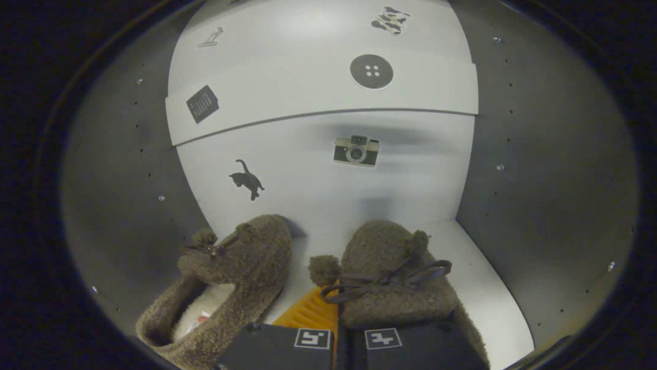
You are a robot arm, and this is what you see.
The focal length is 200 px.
The distance from the camera to the surface at (481, 112) comes out to 0.144 m.
Seen from the camera, the surface at (245, 128) lies at a depth of 0.168 m.
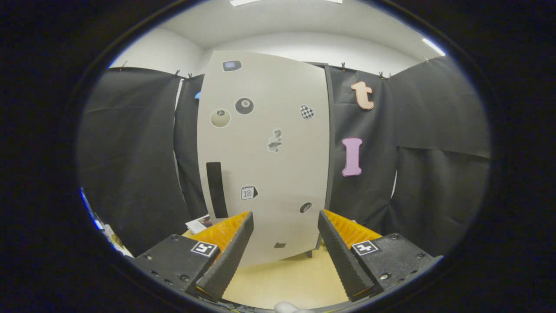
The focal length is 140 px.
The distance from the camera to the surface at (318, 59) comes out to 0.838 m.
Seen from the camera, the surface at (357, 211) lies at a depth of 0.957 m.
